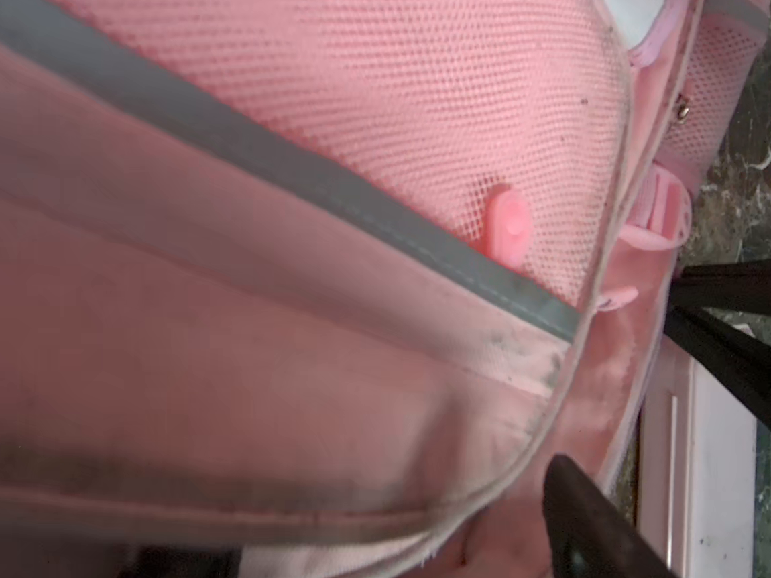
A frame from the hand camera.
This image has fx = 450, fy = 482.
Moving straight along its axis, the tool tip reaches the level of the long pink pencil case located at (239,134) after 10 mm.
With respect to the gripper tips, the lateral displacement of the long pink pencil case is 23 mm to the left.
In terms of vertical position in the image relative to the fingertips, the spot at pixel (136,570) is further down.
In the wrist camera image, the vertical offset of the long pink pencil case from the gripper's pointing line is 67 mm up.
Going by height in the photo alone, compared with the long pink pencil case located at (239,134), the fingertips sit lower.
